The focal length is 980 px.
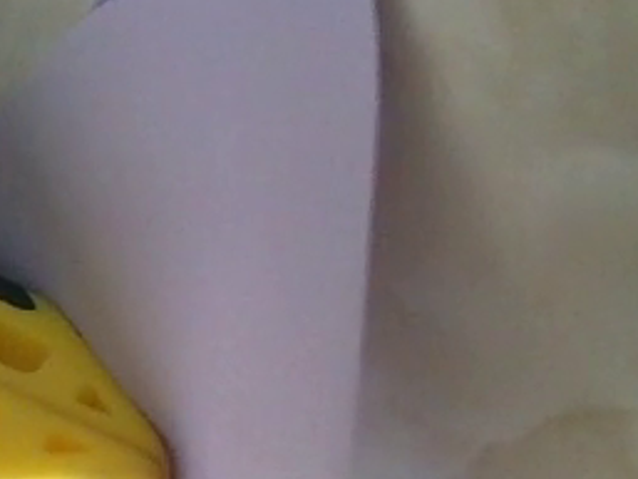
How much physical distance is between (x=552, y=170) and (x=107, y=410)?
0.074m

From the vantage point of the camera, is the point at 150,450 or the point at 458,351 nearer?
the point at 458,351

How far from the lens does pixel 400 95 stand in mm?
94

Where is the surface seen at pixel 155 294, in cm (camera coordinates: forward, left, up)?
(12.8, 2.1, -0.7)

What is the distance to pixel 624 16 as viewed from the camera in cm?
7.7

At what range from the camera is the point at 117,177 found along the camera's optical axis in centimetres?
13.0

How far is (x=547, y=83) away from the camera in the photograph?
82 mm

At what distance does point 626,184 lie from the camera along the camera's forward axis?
79 millimetres

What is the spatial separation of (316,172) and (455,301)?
21 millimetres

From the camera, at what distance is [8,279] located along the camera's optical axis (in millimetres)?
160

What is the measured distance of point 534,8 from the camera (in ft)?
0.270

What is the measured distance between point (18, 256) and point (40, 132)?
2.3cm

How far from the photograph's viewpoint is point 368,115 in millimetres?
97

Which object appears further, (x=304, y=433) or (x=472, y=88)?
(x=304, y=433)

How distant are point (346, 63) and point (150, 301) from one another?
4.7 centimetres

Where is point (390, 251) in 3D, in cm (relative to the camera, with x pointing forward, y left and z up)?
(9.8, -0.7, -0.1)

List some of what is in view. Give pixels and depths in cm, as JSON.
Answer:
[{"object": "upright sheet", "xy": [244, 264], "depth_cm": 11.3}]

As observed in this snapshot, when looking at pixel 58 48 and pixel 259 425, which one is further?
pixel 58 48
